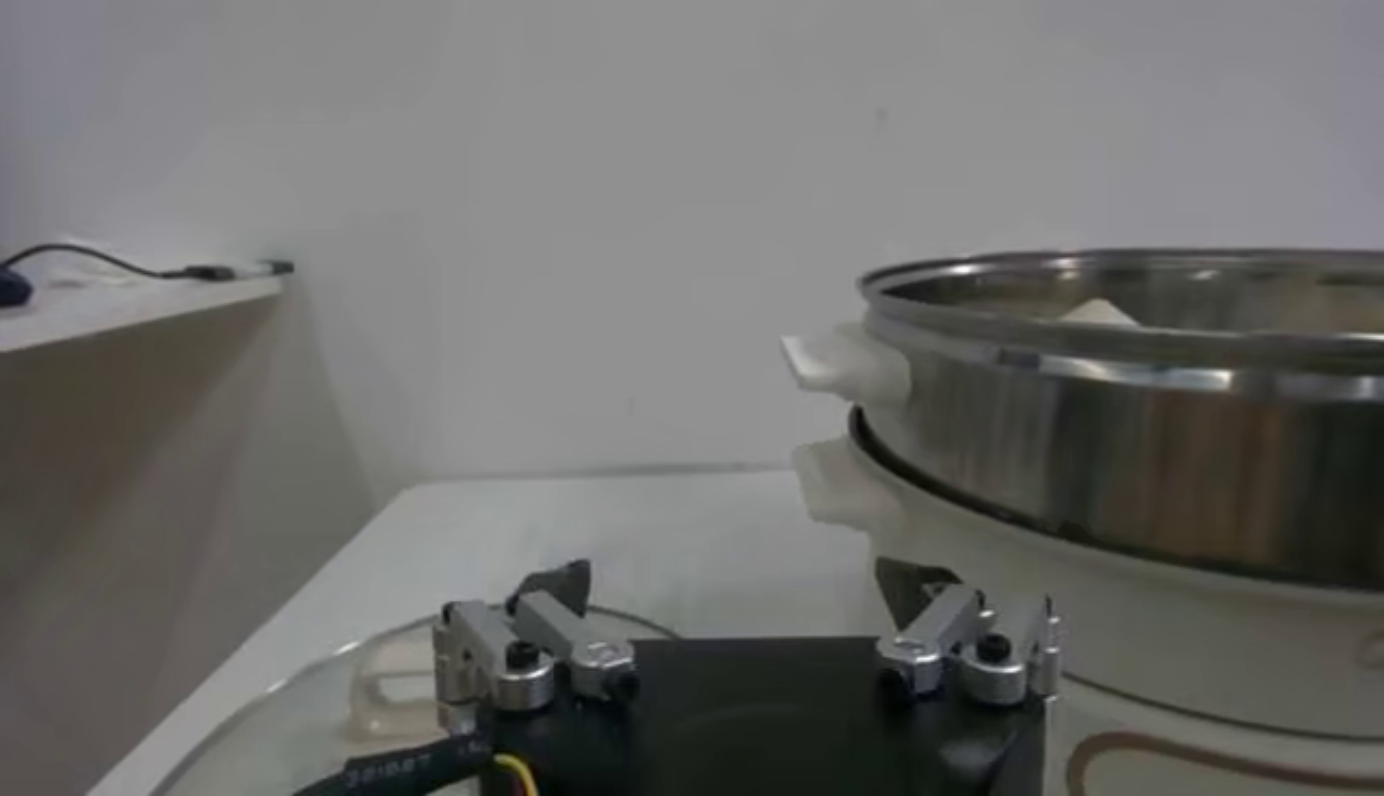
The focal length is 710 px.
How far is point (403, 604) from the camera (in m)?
0.488
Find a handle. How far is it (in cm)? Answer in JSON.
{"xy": [844, 364], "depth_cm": 29.0}
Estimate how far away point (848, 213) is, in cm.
62.6
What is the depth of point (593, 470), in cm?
70.2
